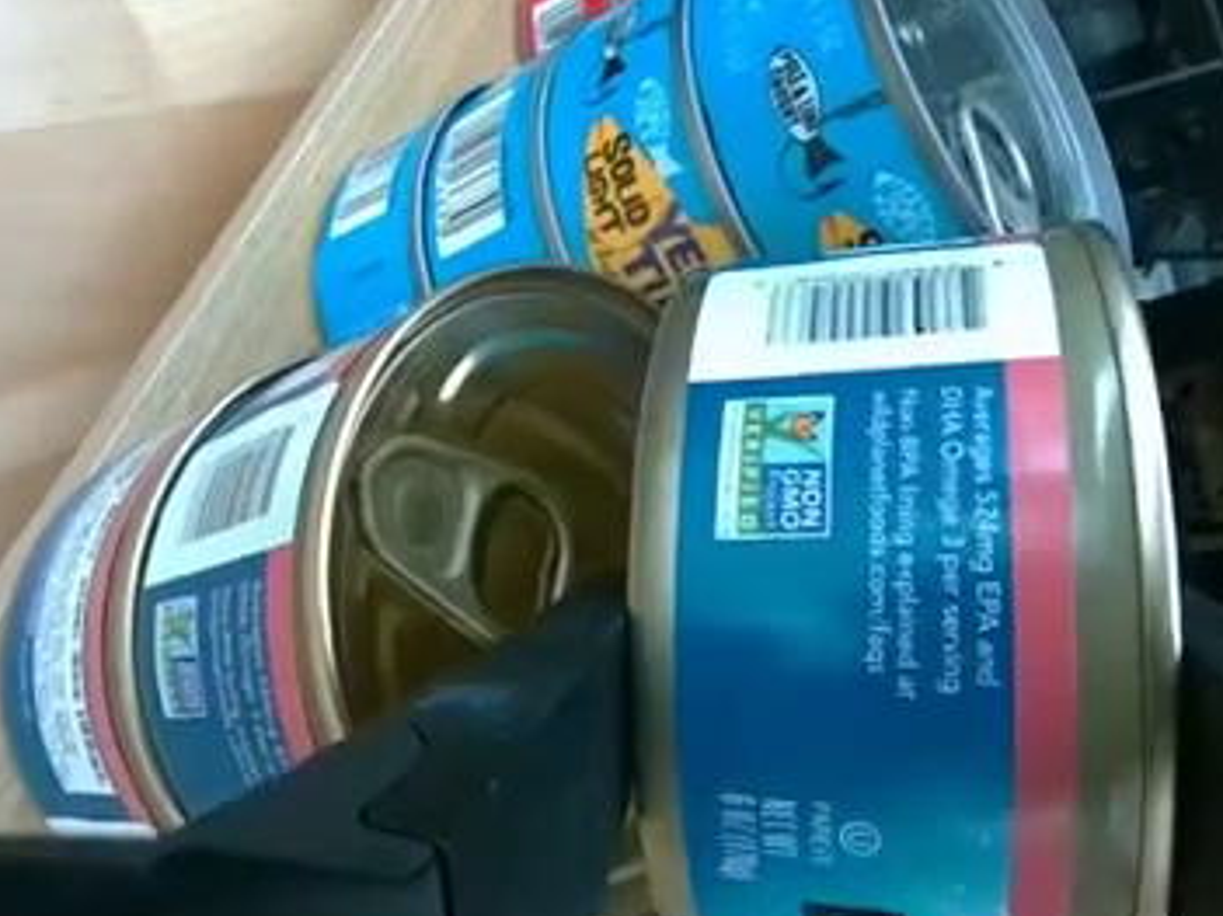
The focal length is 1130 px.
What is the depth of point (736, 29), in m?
0.178
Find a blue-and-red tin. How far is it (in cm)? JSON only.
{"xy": [900, 496], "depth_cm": 9.1}
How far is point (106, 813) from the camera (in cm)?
15.6
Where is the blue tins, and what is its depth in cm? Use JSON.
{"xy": [778, 81], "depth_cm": 17.3}
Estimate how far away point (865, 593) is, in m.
0.090
